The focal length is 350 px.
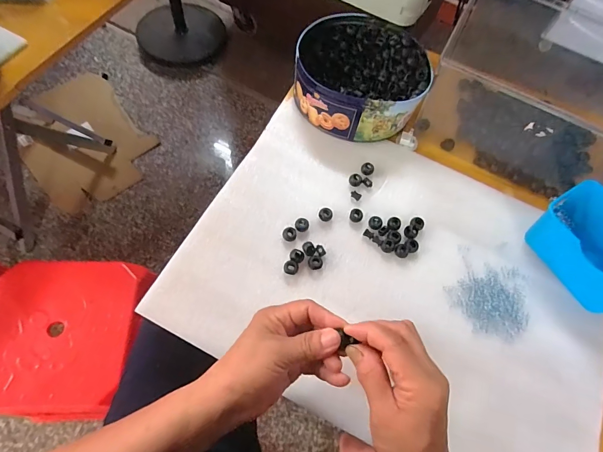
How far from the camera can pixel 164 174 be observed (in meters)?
1.07

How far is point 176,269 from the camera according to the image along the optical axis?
0.40m

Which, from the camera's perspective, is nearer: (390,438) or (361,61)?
(390,438)

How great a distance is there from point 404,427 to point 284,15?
118.0 centimetres

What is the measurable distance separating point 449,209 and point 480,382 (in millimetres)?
217

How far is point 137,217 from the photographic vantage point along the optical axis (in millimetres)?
1003

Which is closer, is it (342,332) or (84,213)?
(342,332)

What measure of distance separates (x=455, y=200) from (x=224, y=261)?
32.2 centimetres

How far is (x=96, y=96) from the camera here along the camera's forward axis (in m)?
1.17

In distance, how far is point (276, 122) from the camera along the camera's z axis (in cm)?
52.2

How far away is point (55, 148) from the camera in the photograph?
105.8 cm

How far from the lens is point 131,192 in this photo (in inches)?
40.67

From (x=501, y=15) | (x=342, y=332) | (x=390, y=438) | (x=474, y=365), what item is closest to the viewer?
(x=390, y=438)

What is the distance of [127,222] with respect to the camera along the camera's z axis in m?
0.99

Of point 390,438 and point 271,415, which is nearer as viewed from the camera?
point 390,438

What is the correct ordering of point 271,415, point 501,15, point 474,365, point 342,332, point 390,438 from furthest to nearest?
point 501,15
point 271,415
point 474,365
point 342,332
point 390,438

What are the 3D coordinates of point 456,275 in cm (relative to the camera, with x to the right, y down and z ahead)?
(19.6, 6.2, 44.5)

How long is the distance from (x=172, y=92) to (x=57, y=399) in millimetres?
976

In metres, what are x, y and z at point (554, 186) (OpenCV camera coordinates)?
(0.362, -0.057, 0.505)

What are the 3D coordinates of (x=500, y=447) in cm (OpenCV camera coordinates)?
(21.7, 24.1, 38.4)

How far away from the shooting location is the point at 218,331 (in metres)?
0.40

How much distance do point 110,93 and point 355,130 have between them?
3.359 feet

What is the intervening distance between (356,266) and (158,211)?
76.7 centimetres
